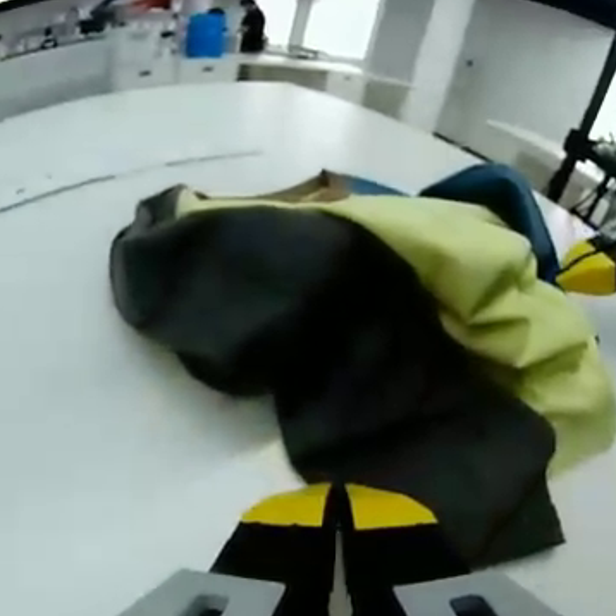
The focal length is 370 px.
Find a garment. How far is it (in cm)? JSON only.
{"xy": [281, 301], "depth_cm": 12.5}
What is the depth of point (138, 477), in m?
0.112
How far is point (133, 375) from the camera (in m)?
0.140
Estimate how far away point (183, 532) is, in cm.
10.3
